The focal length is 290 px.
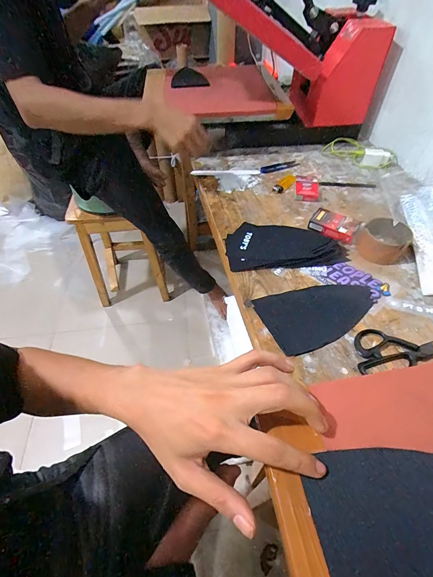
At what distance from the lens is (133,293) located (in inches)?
57.78

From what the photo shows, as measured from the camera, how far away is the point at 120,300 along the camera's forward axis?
4.778 ft

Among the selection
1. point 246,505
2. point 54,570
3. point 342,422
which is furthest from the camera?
point 54,570

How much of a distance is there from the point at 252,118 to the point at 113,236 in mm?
939

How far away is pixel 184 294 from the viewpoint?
4.602 ft

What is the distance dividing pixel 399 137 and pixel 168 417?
85.1 cm

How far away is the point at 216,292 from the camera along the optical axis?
1.310 metres

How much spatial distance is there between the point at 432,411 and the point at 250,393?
16.0 cm

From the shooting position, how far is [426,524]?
8.26 inches

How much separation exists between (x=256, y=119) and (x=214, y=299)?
736mm

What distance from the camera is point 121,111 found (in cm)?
66.2

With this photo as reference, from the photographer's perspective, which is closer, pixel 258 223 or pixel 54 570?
pixel 54 570

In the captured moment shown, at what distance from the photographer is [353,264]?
1.845 ft

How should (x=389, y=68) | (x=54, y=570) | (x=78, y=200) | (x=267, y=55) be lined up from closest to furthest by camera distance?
(x=54, y=570)
(x=389, y=68)
(x=78, y=200)
(x=267, y=55)

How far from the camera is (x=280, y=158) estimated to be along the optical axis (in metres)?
0.799

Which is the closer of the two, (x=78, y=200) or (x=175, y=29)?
(x=78, y=200)

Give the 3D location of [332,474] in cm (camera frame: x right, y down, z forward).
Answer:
(9.1, 14.5, 22.9)

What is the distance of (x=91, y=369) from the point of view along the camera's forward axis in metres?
0.328

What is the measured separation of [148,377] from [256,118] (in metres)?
0.751

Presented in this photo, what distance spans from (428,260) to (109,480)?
664 mm

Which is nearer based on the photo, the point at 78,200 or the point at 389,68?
the point at 389,68

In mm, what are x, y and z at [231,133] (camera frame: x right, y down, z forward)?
(41, -422, 802)

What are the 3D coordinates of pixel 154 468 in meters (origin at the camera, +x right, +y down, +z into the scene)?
(-0.101, 0.293, 0.481)
